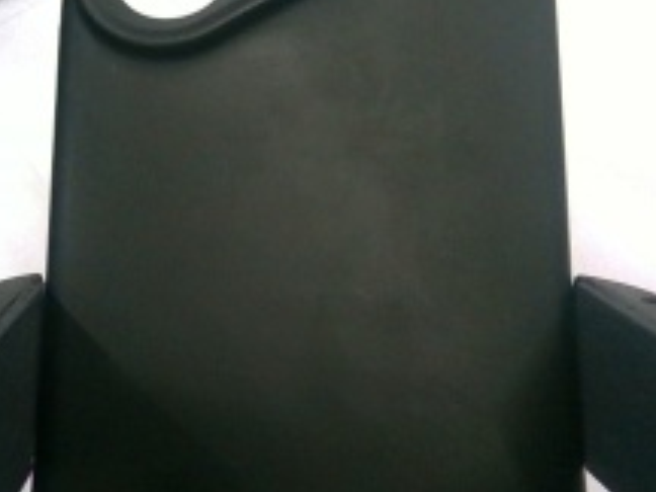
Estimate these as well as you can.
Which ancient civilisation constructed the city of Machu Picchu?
Machu Picchu was constructed by the Inca civilisation in the fifteenth century.
How far does the surface at (305, 198) lie from the point of view of this shot?
~0.08 m
Along the viewing direction, how far away is the point seen at (314, 220)?
~0.08 m
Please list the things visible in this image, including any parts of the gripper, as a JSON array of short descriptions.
["dark flat panel with a hole near its top edge", "left gripper finger", "right gripper finger", "white background surface"]
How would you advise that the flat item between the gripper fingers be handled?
Grip it evenly by its opposite side edges.
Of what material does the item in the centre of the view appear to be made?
Apparently dark plastic or rubber.
